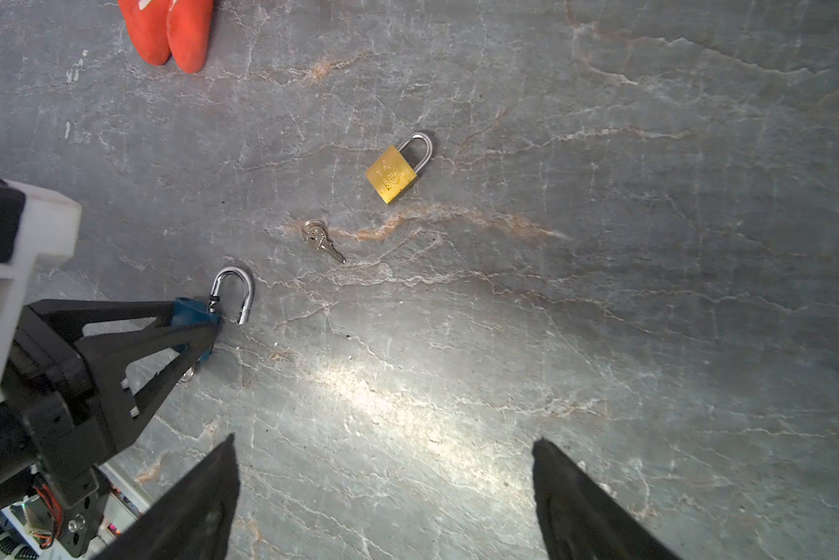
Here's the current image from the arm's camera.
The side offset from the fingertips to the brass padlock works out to 0.006 m to the right.
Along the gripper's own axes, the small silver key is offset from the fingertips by 0.044 m to the left, 0.008 m up and 0.152 m forward.
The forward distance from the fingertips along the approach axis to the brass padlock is 0.141 m.
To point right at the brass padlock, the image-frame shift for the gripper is up.
